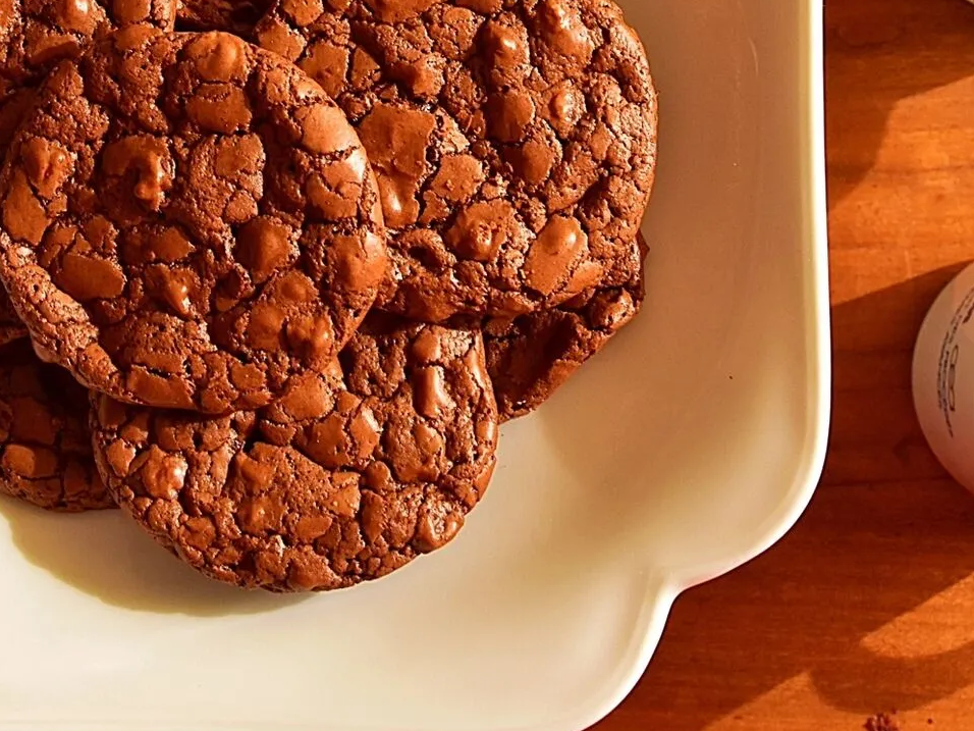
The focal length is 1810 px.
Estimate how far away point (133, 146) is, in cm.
35.4
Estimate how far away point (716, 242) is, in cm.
38.5
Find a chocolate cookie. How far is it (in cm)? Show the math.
Pixel: (316, 467)
Edge pixels: (124, 506), (492, 423)
Span in the image = √((492 − 124)² + (506 − 423)²) = 377 px
Actual span ≈ 7.7 cm
Depth = focal length × actual span / span in the image = 1810 × 7.7 / 377 = 37.0 cm
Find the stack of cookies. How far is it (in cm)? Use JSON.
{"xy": [224, 118], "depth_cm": 35.4}
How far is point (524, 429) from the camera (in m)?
0.392
